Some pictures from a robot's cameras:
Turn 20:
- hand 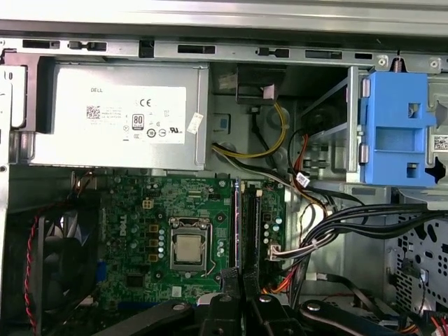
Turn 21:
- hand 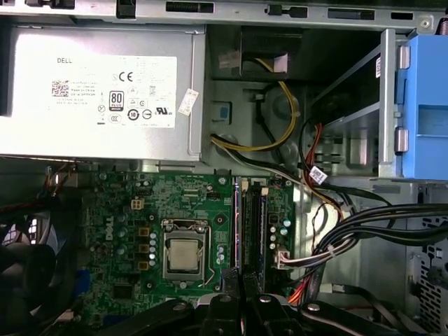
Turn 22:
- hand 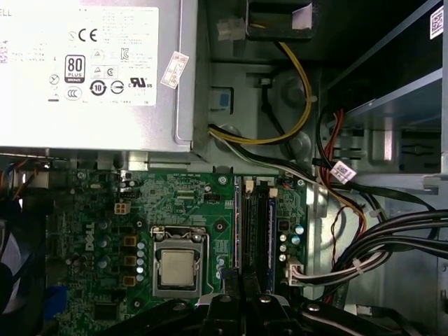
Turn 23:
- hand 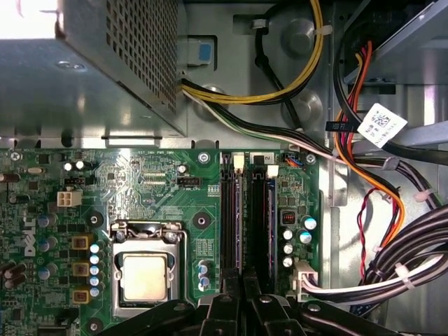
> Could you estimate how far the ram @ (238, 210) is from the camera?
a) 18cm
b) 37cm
a) 18cm
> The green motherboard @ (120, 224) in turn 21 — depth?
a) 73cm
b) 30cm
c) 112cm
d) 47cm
b) 30cm
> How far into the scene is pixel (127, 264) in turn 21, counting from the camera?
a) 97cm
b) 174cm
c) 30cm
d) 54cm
c) 30cm
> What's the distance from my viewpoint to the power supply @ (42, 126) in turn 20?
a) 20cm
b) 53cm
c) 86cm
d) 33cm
a) 20cm
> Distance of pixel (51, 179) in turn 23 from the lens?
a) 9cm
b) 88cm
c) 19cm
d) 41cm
c) 19cm
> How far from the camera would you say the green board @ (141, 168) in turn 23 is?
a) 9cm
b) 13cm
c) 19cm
c) 19cm
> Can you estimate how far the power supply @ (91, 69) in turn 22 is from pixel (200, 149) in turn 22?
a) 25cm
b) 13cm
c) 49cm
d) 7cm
d) 7cm
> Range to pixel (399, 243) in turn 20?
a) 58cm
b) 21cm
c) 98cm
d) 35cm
d) 35cm
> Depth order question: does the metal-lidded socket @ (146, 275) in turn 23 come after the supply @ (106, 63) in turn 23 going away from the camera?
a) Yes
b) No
a) Yes
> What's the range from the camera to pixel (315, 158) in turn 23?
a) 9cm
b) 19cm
b) 19cm
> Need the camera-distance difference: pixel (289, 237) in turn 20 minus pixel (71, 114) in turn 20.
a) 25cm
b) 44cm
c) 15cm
c) 15cm
